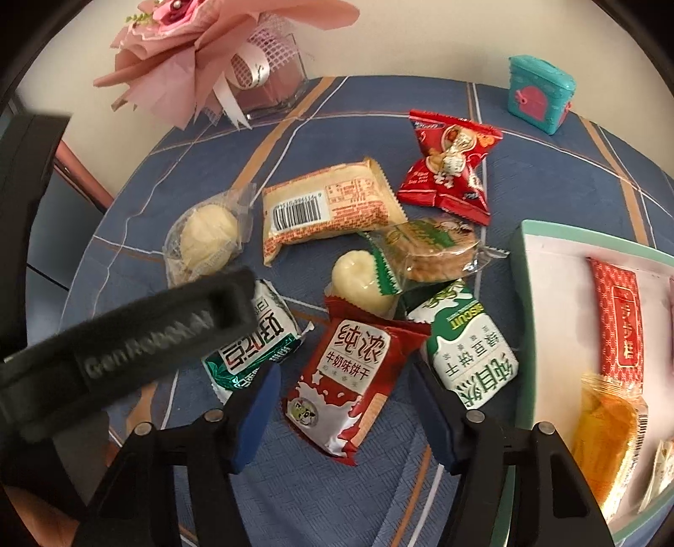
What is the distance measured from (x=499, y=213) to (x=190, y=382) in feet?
0.861

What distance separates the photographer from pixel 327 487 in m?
0.119

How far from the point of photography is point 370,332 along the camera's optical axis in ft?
0.397

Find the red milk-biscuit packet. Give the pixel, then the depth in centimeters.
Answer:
(350, 375), 11.6 centimeters

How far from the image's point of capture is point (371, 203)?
6.16 inches

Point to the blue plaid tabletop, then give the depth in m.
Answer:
(527,177), 0.166 m

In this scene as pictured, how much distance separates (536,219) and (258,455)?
0.843 ft

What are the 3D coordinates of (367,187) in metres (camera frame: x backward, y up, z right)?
(-0.156, 0.069, 0.017)

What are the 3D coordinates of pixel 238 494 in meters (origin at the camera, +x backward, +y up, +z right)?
(-0.123, -0.131, -0.067)

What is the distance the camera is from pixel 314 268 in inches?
6.92

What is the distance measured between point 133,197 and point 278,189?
36.7 centimetres

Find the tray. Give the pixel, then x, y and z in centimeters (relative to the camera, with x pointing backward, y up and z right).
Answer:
(548, 240), at (-12.8, 3.6, 13.7)

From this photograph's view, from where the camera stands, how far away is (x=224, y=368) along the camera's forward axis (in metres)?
0.134

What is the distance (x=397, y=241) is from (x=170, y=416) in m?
0.206

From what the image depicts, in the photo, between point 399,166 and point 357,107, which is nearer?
point 399,166

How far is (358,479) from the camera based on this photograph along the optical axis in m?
0.118

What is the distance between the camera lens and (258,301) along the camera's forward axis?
5.89 inches

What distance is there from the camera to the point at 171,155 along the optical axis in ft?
1.116

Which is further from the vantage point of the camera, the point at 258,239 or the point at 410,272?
the point at 258,239

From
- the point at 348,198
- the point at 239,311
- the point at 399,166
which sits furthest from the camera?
the point at 399,166
